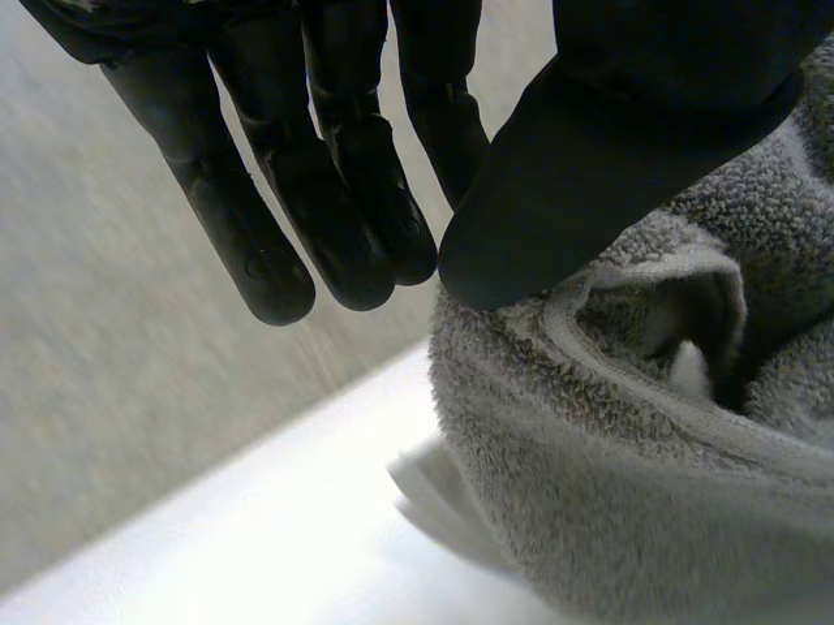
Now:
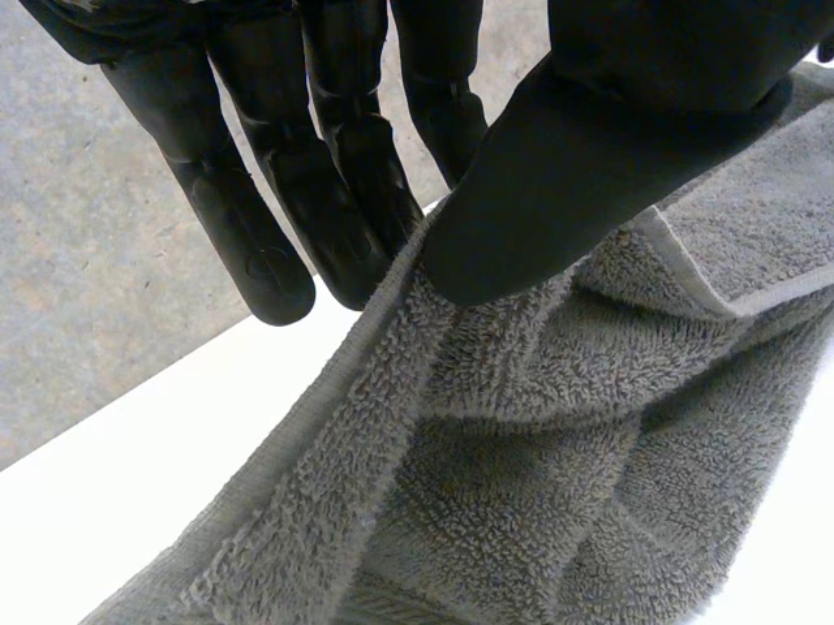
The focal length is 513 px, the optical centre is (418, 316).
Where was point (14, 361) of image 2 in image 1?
[13, 494]
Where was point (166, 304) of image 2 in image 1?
[169, 435]
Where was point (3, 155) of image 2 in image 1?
[31, 297]
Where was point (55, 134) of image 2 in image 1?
[81, 277]
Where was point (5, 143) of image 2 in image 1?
[35, 286]
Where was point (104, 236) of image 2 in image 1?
[116, 369]
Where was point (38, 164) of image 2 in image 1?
[62, 304]
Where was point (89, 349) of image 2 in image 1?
[88, 482]
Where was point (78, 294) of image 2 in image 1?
[85, 427]
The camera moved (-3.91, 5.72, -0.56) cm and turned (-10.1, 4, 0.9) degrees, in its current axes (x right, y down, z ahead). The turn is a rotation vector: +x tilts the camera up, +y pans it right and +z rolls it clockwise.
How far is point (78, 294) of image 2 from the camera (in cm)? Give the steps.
Same point in image 1: (85, 427)
Lens distortion: small
Corrected for the turn = (85, 427) rotated by (10.1, -4, -0.9) degrees = (42, 344)
Disparity in y = 344 - 294 = 50 px
Pixels from centre = 344 - 316 = 28 px
Depth = (focal length * move down - pixels from centre * move ahead) / disparity = (513 * 5.72 - 28 * (-0.56)) / 50 = (2934.36 - (-15.68)) / 50 = 2950.04 / 50 = 59.0 cm
